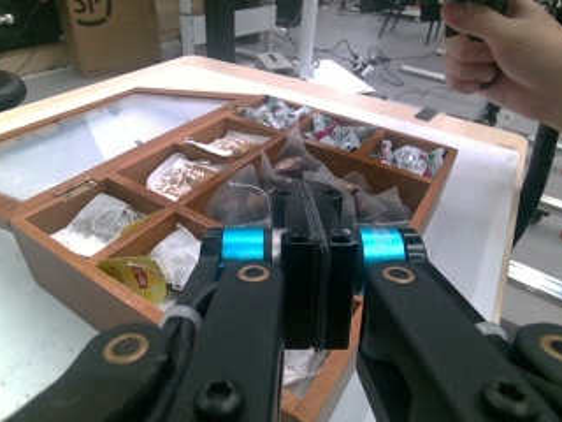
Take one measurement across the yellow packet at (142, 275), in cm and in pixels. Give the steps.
Real span ≈ 2.8 cm
Edge pixels: (118, 258), (165, 291)
Span in the image = √((165 − 118)² + (291 − 258)²) = 57 px
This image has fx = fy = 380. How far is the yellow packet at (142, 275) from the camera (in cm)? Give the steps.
Distance = focal length × real span ÷ span in the image = 380 × 2.8 ÷ 57 = 18.7 cm
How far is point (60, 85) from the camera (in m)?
2.235
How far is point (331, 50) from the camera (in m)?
2.973
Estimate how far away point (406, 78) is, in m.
2.632
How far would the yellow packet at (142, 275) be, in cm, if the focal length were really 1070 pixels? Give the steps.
Distance = focal length × real span ÷ span in the image = 1070 × 2.8 ÷ 57 = 52.6 cm
